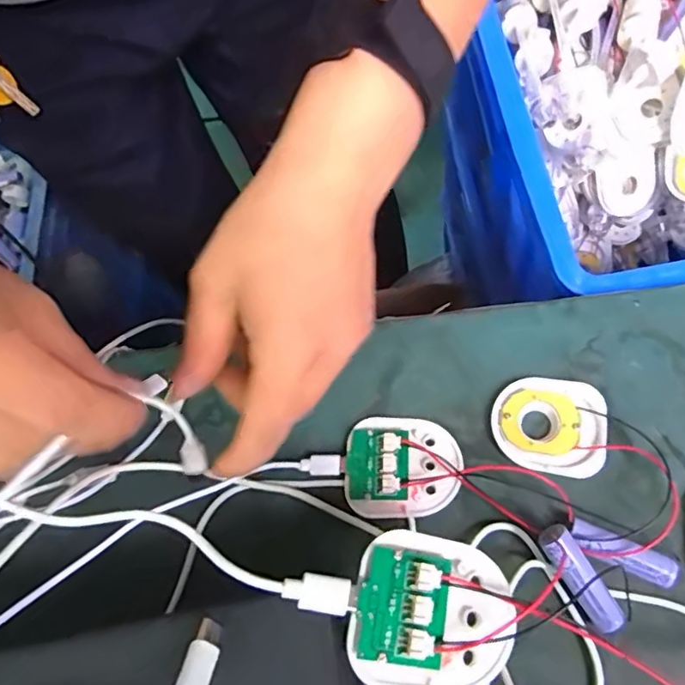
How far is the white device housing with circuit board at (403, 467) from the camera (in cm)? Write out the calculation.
Edge pixels: (343, 467), (463, 467)
Actual size ~ 6.0 cm
Size in the image = 463 - 343 = 120 px
Focal length ~ 550 px
Depth = focal length * actual size / size in the image = 550 * 6.0 / 120 = 27.5 cm
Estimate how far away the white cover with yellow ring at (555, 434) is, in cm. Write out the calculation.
Edge pixels: (491, 427), (607, 427)
Actual size ~ 6.0 cm
Size in the image = 607 - 491 = 116 px
Depth = focal length * actual size / size in the image = 550 * 6.0 / 116 = 28.4 cm
